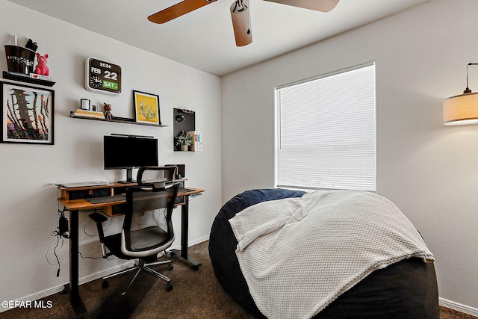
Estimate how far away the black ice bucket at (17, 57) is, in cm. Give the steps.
Opposite edges: (5, 58), (35, 58)
True size: about 24.5 cm
Apparent size = 35 - 5 = 30 px
Focal length: about 230 px
Distance from the camera = focal length * true size / apparent size = 230 * 24.5 / 30 = 187.8 cm
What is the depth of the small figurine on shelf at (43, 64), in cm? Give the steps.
Opposite edges: (45, 53), (45, 76)
True size: about 20.4 cm
Apparent size = 76 - 53 = 23 px
Distance from the camera = focal length * true size / apparent size = 230 * 20.4 / 23 = 204.0 cm
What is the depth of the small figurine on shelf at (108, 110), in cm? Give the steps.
Opposite edges: (106, 103), (108, 119)
True size: about 17.5 cm
Apparent size = sqrt((108 - 106)^2 + (119 - 103)^2) = 16 px
Distance from the camera = focal length * true size / apparent size = 230 * 17.5 / 16 = 251.6 cm
